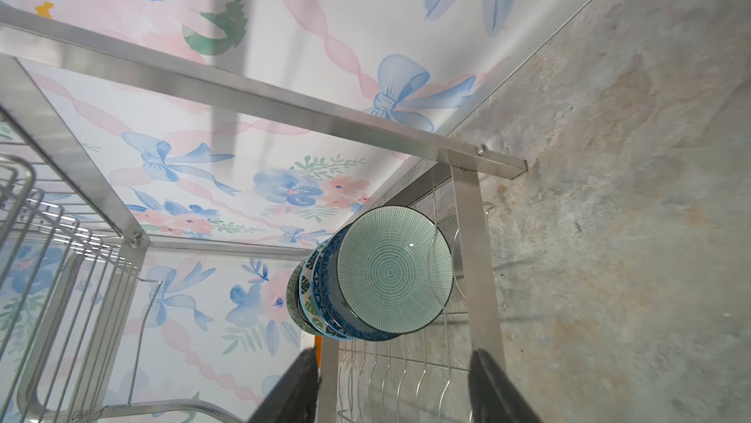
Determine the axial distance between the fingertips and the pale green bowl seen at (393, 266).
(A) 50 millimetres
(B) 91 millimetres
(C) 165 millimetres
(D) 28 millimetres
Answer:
C
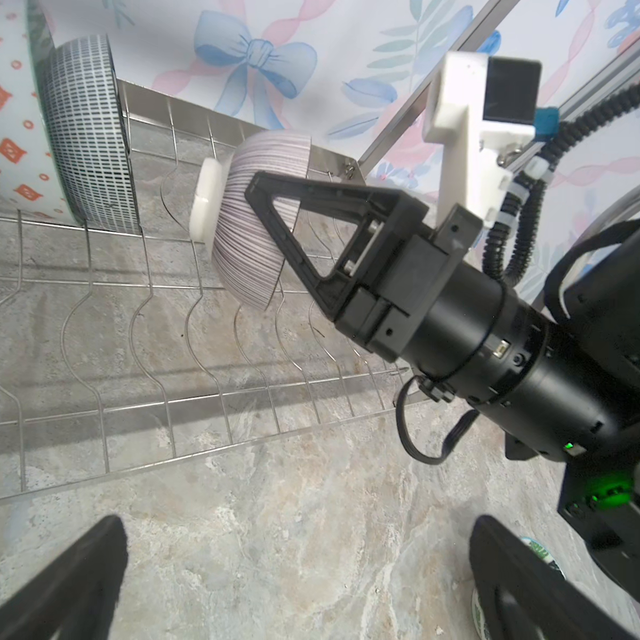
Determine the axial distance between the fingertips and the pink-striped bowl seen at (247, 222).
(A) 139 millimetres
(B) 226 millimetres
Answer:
A
